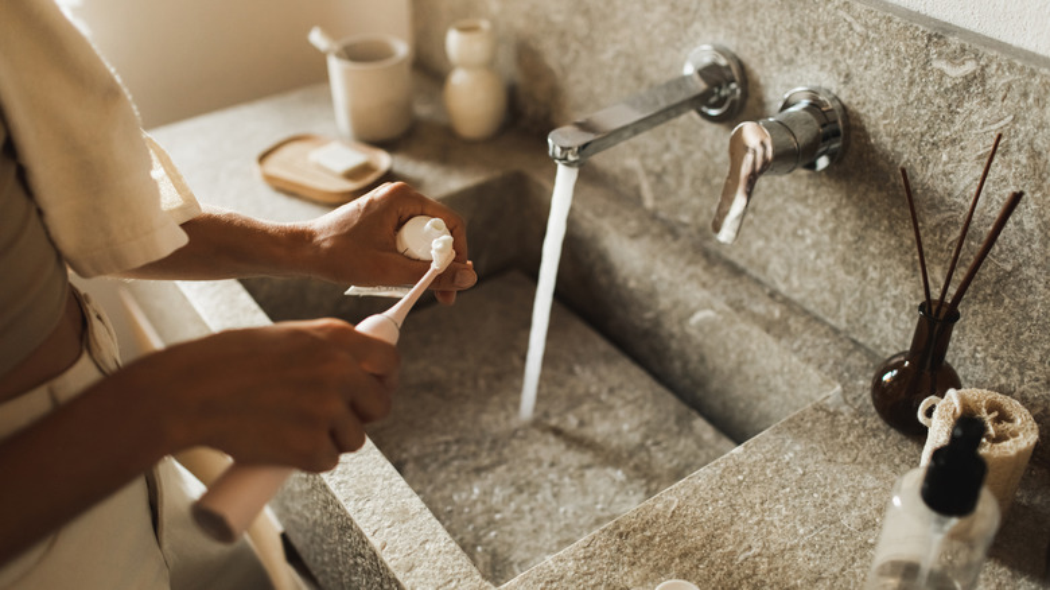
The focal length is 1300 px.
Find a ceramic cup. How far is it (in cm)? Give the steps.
Pixel: (372, 86)
Edges: (368, 35), (376, 140)
Span in the image = √((376 − 368)² + (140 − 35)²) = 105 px
Physical span ≈ 9.6 cm
Distance = focal length × physical span ÷ span in the image = 1300 × 9.6 ÷ 105 = 118.9 cm
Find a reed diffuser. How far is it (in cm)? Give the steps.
Pixel: (933, 325)
Edges: (895, 427), (1000, 134)
Span in the image = √((1000 − 895)² + (427 − 134)²) = 311 px
Physical span ≈ 20.7 cm
Distance = focal length × physical span ÷ span in the image = 1300 × 20.7 ÷ 311 = 86.5 cm
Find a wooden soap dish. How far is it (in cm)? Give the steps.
Pixel: (314, 175)
Edges: (259, 165), (388, 171)
Span in the image = √((388 − 259)² + (171 − 165)²) = 129 px
Physical span ≈ 11.3 cm
Distance = focal length × physical span ÷ span in the image = 1300 × 11.3 ÷ 129 = 113.9 cm
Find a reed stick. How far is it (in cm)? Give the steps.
Pixel: (967, 225)
Edges: (934, 315), (999, 134)
Span in the image = √((999 − 934)² + (315 − 134)²) = 192 px
Physical span ≈ 12.3 cm
Distance = focal length × physical span ÷ span in the image = 1300 × 12.3 ÷ 192 = 83.3 cm
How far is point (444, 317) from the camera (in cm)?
119.4
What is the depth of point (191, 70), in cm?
132.5
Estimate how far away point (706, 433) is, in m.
1.05
